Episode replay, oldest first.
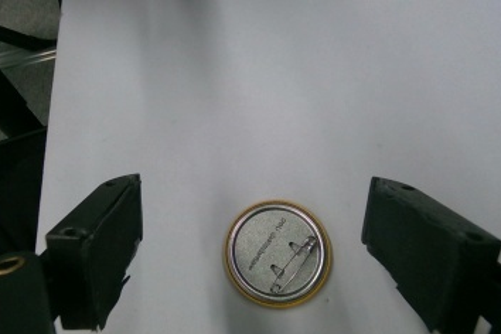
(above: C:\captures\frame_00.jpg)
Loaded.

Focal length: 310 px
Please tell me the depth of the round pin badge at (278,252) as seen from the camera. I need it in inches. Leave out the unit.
5.2
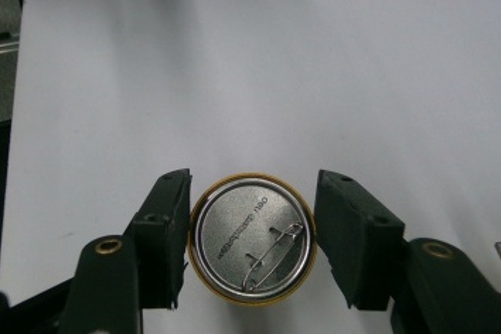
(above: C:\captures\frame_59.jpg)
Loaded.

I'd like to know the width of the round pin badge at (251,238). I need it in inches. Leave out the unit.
1.4
